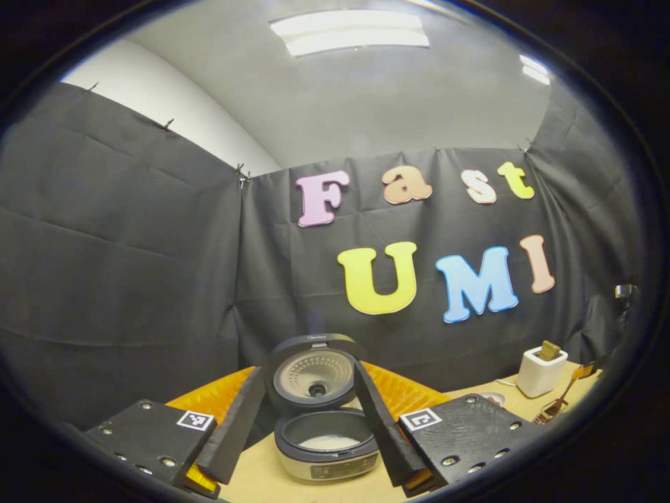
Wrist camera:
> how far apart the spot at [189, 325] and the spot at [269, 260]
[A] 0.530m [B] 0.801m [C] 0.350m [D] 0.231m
[A] 0.530m
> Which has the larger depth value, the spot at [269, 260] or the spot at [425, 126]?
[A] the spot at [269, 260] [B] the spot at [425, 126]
[B] the spot at [425, 126]
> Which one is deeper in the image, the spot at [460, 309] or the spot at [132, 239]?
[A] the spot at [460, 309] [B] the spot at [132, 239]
[A] the spot at [460, 309]
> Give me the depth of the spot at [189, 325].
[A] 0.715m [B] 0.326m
[A] 0.715m
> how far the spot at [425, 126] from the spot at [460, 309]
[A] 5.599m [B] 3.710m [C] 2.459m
[C] 2.459m
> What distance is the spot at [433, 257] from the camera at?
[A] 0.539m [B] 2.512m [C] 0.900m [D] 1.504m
[C] 0.900m
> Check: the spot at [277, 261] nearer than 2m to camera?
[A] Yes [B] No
[A] Yes
